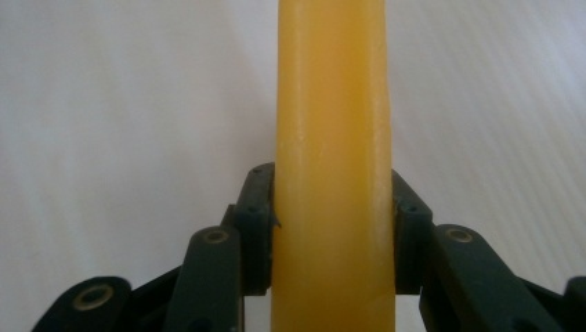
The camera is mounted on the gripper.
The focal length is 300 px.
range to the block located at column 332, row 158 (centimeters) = 6.6
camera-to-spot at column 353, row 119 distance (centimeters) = 6.7
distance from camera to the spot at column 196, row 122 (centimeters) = 18.1
